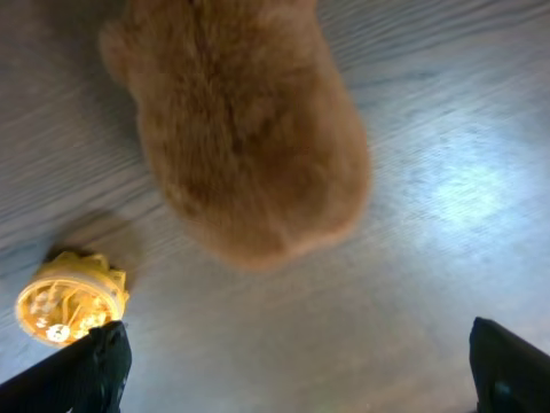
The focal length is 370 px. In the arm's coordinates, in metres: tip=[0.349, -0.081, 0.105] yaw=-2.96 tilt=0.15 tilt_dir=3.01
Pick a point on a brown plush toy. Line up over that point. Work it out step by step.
Brown plush toy: pixel (253, 137)
Going straight down, the gripper lands at: (259, 171)
Error right in the image ≈ -0.005 m
Error up in the image ≈ 0.039 m
Image right, in the arm's axes = (cos(yaw), sin(yaw)) = (cos(-2.96), sin(-2.96)) = (-0.984, -0.181)
Image up, in the arm's axes = (-sin(yaw), cos(yaw)) = (0.181, -0.984)
Move = error right × image right + error up × image up = -0.005 × (-0.984, -0.181) + 0.039 × (0.181, -0.984) = (0.012, -0.037) m
Goal = tip + move = (0.349, -0.081) + (0.012, -0.037) = (0.361, -0.118) m
Distance to move = √(0.012² + (-0.037)²) = 0.039 m
Lined up before moving (within 0.02 m)? 0.039 ≥ 0.02, so no
